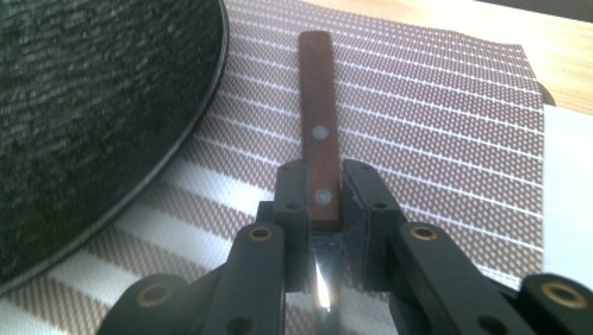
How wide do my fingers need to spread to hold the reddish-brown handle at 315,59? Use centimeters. 1.1 cm
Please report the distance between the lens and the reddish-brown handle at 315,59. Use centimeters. 12.2 cm
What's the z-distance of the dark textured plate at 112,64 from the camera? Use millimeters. 139 mm
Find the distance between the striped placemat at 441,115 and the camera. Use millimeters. 130 mm
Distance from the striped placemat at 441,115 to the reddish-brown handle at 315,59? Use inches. 2.3 in
